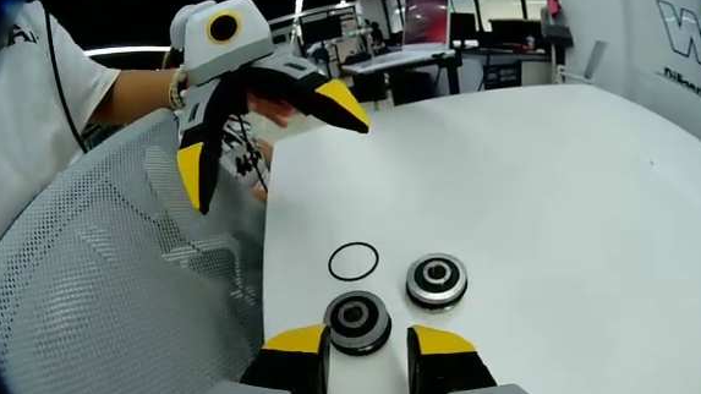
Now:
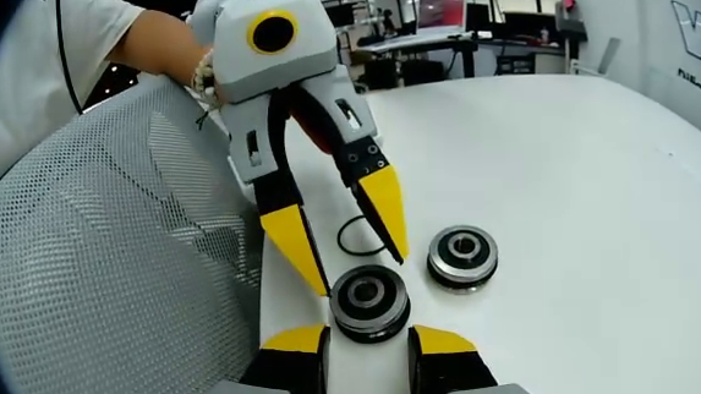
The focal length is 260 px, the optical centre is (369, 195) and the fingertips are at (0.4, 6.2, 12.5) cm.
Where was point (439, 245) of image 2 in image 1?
[415, 272]
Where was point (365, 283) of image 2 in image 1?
[352, 307]
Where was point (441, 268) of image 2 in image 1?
[417, 293]
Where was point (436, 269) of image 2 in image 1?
[413, 294]
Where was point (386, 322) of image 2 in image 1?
[371, 339]
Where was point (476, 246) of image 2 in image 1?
[447, 272]
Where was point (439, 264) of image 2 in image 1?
[416, 290]
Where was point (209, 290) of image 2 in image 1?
[209, 307]
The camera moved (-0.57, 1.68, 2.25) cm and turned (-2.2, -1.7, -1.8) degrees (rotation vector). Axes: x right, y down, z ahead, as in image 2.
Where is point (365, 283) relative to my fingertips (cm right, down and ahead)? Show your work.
Same point in image 1: (352, 307)
Lens distortion: too large to triangulate
Depth by eye ≈ 13.5 cm
Right of the camera ≈ -0.2 cm
Down from the camera ≈ 4.8 cm
From the fingertips = (right, down, depth) - fingertips = (-0.2, 4.8, 13.5) - (0.4, 6.2, 12.5) = (-0.6, -1.4, 1.0) cm
Is that point where the fingertips would close? maybe
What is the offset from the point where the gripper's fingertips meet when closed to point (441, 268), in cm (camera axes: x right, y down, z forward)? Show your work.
Same point in image 1: (417, 293)
Lens distortion: small
Without the rotation = (417, 293) rotated by (2.2, 1.7, 1.8) degrees = (421, 284)
Disparity in x = 421 - 441 = -20 px
Pixels from centre = 421 - 369 = 52 px
Depth = (focal length · move right - pixels from centre · move ahead) / disparity = (260 · (-0.57) - 52 · 2.25) / (-20) = (-148.2 - 117) / (-20) = -265.2 / (-20) = 13.3 cm
Right of the camera ≈ 3.8 cm
Down from the camera ≈ 3.9 cm
From the fingertips = (right, down, depth) - fingertips = (3.8, 3.9, 13.3) - (0.4, 6.2, 12.5) = (3.4, -2.3, 0.8) cm
Is that point where the fingertips would close? no
